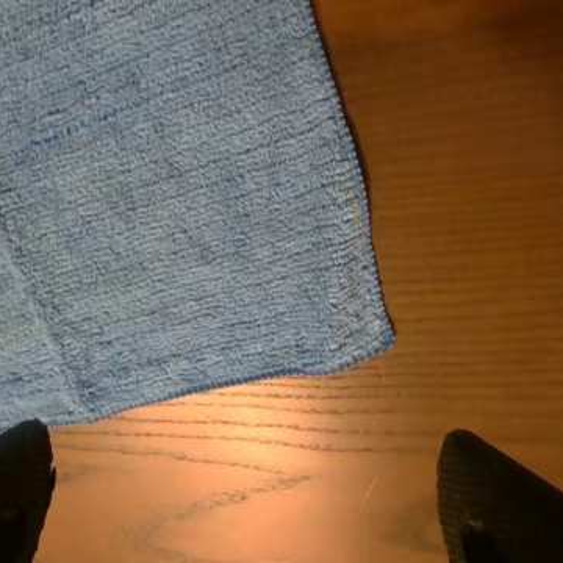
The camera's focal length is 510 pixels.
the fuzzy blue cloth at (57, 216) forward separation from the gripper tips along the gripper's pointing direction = 13 centimetres
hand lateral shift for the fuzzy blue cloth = Left 8 centimetres
